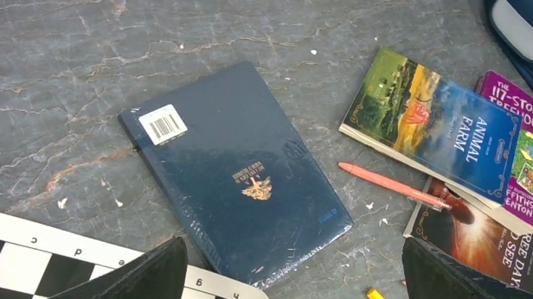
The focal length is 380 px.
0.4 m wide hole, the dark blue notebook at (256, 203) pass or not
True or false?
True

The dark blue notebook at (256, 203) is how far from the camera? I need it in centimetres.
I'd say 37.5 cm.

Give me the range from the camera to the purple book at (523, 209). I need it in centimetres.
Somewhere near 46.1 cm.

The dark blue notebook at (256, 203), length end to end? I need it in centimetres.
21.5 cm, roughly.

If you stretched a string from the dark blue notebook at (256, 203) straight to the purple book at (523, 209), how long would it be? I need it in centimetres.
~33.3 cm

